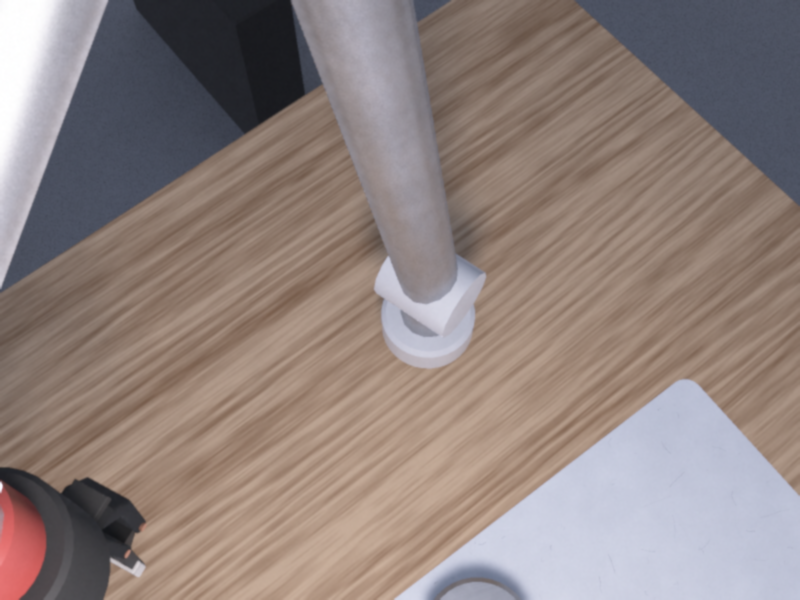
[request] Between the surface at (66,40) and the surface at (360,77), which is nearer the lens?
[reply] The surface at (66,40)
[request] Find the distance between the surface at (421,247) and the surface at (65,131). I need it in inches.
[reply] 63.7 in
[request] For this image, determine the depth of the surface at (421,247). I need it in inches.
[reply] 24.6 in
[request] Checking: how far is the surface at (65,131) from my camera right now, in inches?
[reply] 80.5 in
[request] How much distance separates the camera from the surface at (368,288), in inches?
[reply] 34.8 in
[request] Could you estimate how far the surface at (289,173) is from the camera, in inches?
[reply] 36.7 in
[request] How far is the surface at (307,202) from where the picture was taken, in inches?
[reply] 36.2 in
